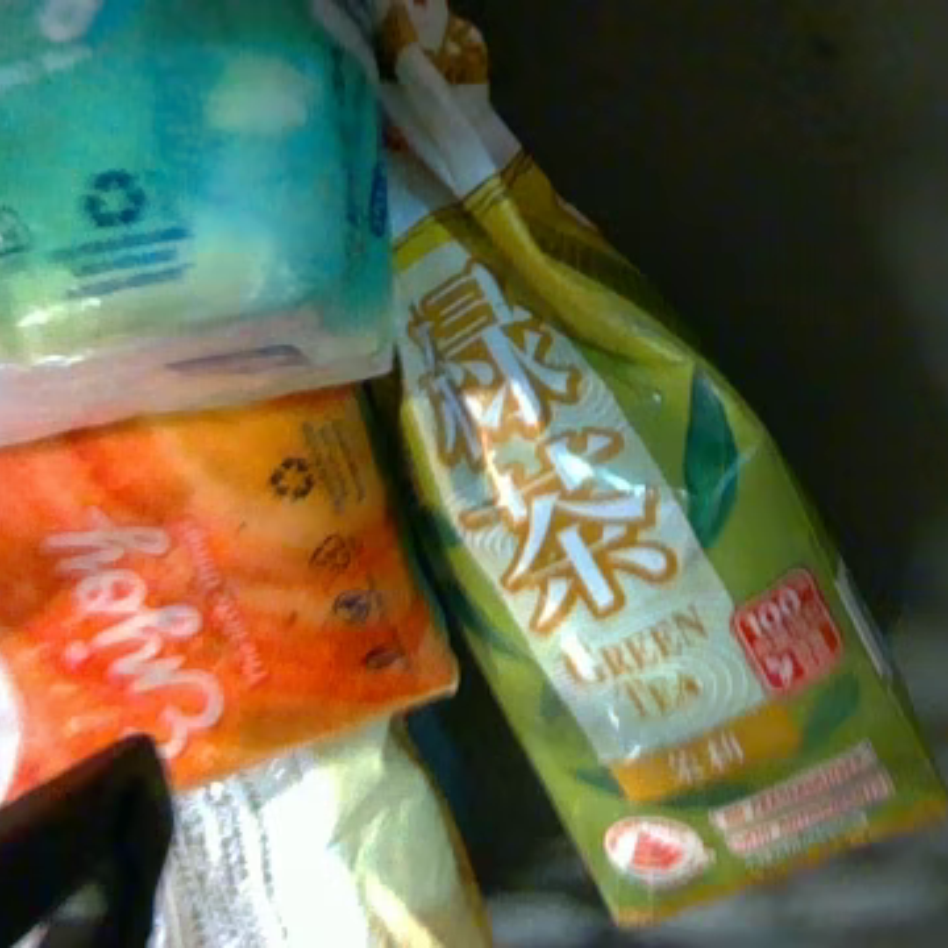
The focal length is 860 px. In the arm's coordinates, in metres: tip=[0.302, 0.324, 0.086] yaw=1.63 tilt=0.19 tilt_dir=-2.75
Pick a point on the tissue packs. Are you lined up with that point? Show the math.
Tissue packs: pixel (77, 620)
Spot straight below the gripper: (584, 679)
Error right in the image ≈ -0.069 m
Error up in the image ≈ 0.007 m
Image right, in the arm's axes = (cos(yaw), sin(yaw)) = (cos(1.63), sin(1.63)) = (-0.059, 0.998)
Image up, in the arm's axes = (-sin(yaw), cos(yaw)) = (-0.998, -0.059)
Move = error right * image right + error up * image up = -0.069 * (-0.059, 0.998) + 0.007 * (-0.998, -0.059) = (-0.003, -0.069) m
Goal = tip + move = (0.302, 0.324) + (-0.003, -0.069) = (0.299, 0.255) m
Length of the move = sqrt((-0.003)^2 + (-0.069)^2) = 0.069 m
Lined up (within 0.02 m)? 0.069 >= 0.02, so no
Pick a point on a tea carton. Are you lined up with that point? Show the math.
Tea carton: pixel (641, 606)
Spot straight below the gripper: (584, 679)
Error right in the image ≈ 0.008 m
Error up in the image ≈ 0.011 m
Image right, in the arm's axes = (cos(yaw), sin(yaw)) = (cos(1.63), sin(1.63)) = (-0.059, 0.998)
Image up, in the arm's axes = (-sin(yaw), cos(yaw)) = (-0.998, -0.059)
Move = error right * image right + error up * image up = 0.008 * (-0.059, 0.998) + 0.011 * (-0.998, -0.059) = (-0.011, 0.007) m
Goal = tip + move = (0.302, 0.324) + (-0.011, 0.007) = (0.291, 0.331) m
Length of the move = sqrt((-0.011)^2 + 0.007^2) = 0.013 m
Lined up (within 0.02 m)? 0.013 < 0.02, so yes
